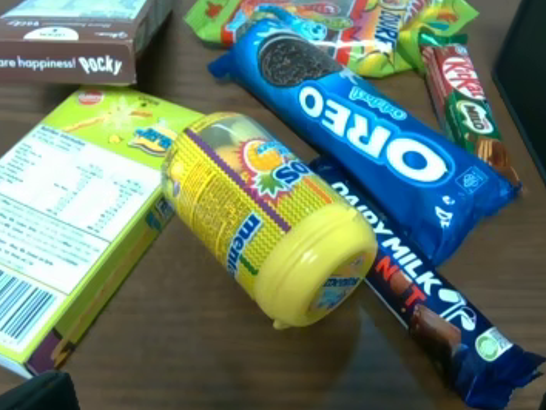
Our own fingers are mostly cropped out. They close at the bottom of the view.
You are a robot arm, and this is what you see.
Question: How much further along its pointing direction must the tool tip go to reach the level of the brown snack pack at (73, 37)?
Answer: Roughly 0.19 metres

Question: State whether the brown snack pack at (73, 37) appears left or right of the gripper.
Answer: Left

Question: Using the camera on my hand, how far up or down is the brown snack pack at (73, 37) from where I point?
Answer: Up 0.05 metres

